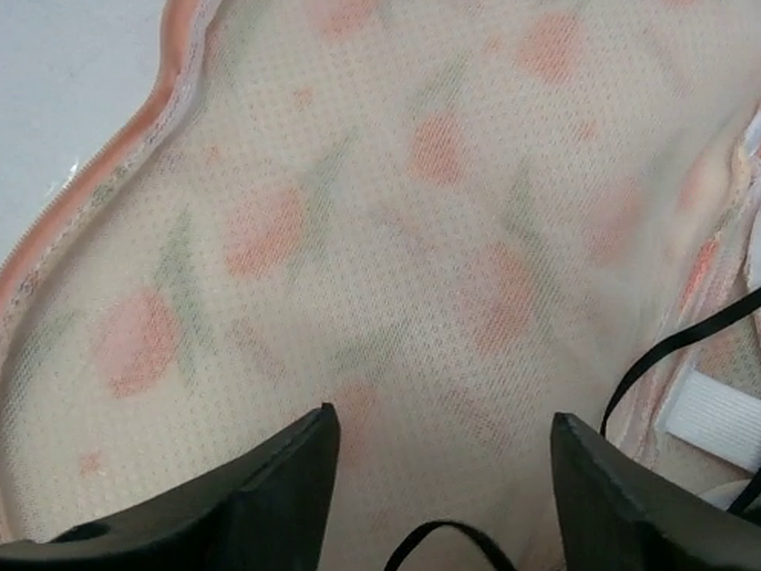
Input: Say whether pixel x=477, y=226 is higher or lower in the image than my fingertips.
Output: higher
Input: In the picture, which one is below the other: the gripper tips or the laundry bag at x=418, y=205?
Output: the gripper tips
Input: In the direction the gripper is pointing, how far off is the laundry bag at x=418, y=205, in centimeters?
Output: 5.1
